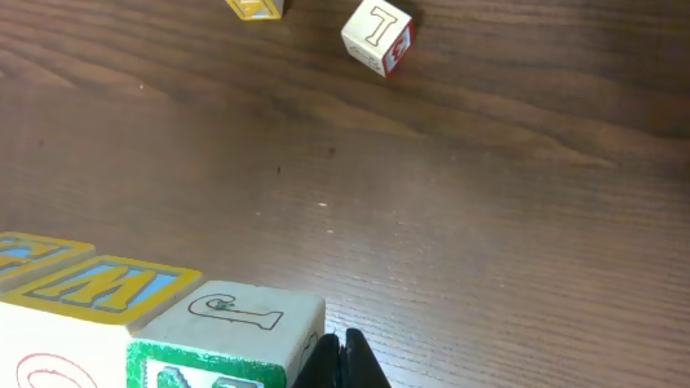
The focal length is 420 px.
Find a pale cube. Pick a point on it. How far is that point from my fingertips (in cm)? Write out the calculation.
Where the fingertips would meet: pixel (328, 368), depth ≈ 9.5 cm
Pale cube: pixel (220, 353), depth ≈ 7.0 cm
Ahead = object depth − fingertip depth = 7.0 − 9.5 = -2.5 cm
Right of the fingertips ≈ -1.8 cm
Down from the fingertips ≈ -1.1 cm
Straight-line distance = √(ahead² + right² + down²) = √((-2.5)² + (-1.8)² + (-1.1)²) = 3.3 cm
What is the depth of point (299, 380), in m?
0.069
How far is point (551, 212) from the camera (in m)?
0.236
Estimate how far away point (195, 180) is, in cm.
29.1
